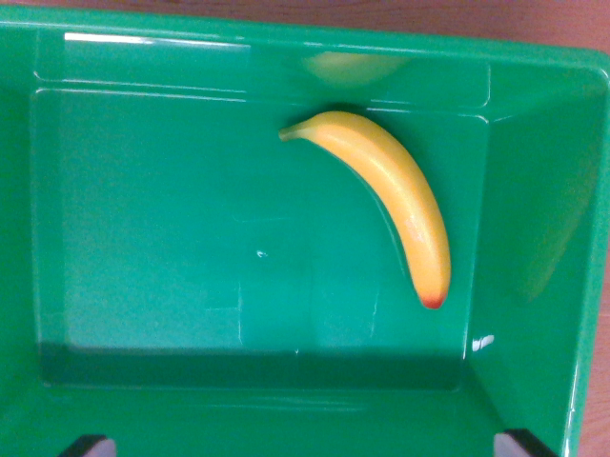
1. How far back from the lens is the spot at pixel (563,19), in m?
Somewhere near 0.453 metres.
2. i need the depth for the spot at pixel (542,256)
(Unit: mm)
About 395 millimetres from the camera.
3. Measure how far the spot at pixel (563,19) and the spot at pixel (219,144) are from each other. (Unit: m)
They're about 0.282 metres apart.
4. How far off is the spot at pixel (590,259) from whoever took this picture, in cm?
Maybe 35.2 centimetres.
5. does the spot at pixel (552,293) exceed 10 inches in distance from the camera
yes
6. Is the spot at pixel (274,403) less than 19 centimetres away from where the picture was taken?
no
